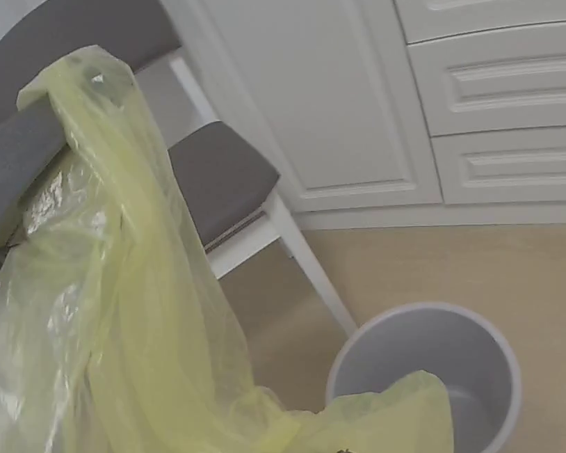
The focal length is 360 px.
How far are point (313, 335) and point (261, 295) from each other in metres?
0.22

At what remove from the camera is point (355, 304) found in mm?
781

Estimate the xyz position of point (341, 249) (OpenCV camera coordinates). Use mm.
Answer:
(151, 58, 928)

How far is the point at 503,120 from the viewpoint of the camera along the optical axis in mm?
564

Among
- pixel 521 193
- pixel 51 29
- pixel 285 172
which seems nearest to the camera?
pixel 51 29

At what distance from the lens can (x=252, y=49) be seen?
26.45 inches

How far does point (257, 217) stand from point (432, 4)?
41.8 cm

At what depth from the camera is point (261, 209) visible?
0.47m

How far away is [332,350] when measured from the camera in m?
0.72

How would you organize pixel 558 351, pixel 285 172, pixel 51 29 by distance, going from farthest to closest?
pixel 285 172 > pixel 51 29 > pixel 558 351

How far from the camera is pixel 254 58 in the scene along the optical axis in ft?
2.25

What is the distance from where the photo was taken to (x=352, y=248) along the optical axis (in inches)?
35.83

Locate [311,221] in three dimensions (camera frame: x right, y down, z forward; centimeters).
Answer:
(8.0, -1.4, 100.5)

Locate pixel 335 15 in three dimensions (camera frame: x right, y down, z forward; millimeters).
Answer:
(80, -354, 563)

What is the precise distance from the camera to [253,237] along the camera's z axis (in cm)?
48.5

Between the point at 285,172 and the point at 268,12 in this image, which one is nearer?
the point at 268,12

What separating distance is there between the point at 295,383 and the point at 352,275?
289mm

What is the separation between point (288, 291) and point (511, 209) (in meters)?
0.57

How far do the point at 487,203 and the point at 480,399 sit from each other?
427 millimetres

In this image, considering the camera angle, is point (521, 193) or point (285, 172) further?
point (285, 172)

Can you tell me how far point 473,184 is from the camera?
69.3 centimetres

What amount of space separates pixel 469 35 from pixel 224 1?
16.78 inches

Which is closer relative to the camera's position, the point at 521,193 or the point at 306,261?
the point at 306,261
